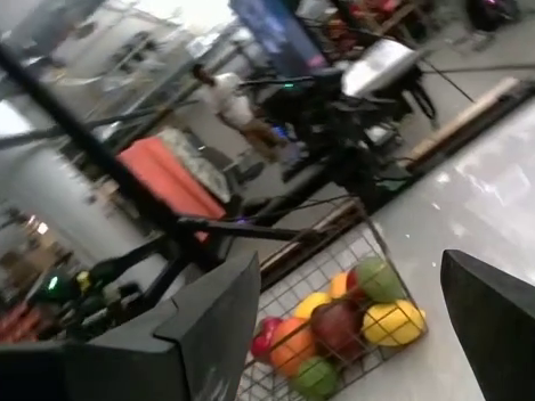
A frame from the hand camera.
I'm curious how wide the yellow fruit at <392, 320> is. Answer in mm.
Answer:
Roughly 47 millimeters
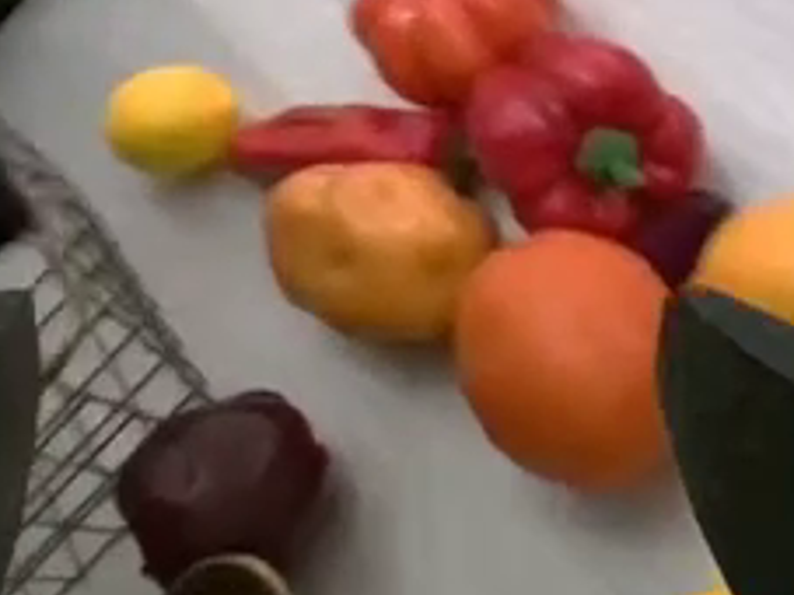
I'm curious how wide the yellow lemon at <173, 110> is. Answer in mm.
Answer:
Roughly 63 millimeters
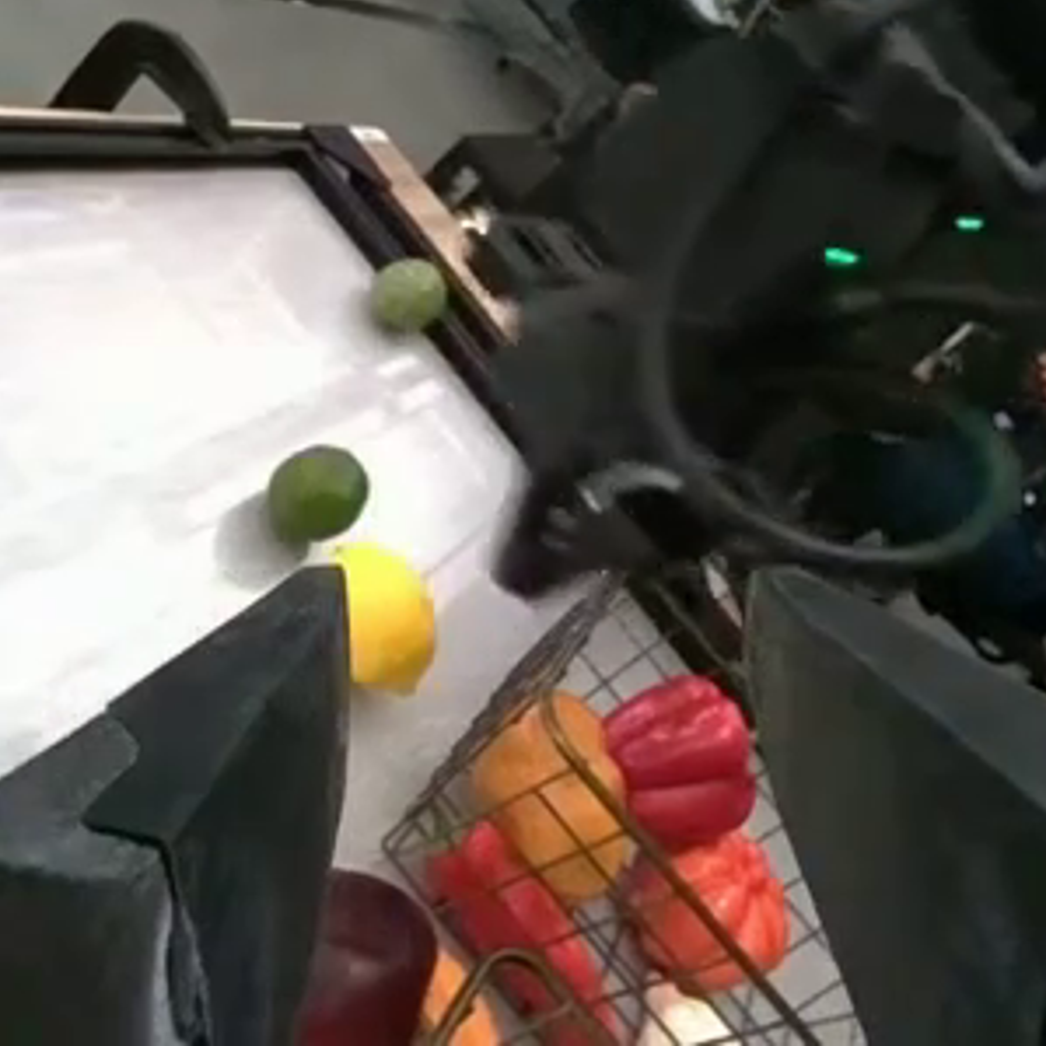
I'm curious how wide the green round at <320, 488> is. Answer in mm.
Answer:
Roughly 48 millimeters
